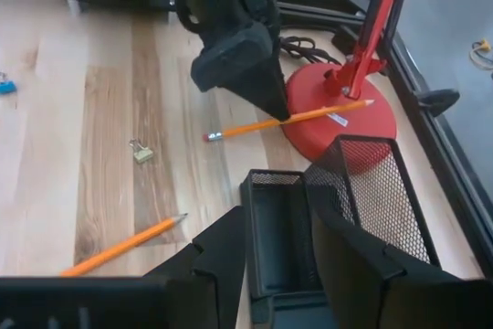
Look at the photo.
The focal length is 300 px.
gripper aim correction toward the orange pencil seen at <169, 223> - Left 8.2 cm and down 7.8 cm.
approach-axis distance from the gripper tips to the orange pencil seen at <169, 223> - 12.3 cm.
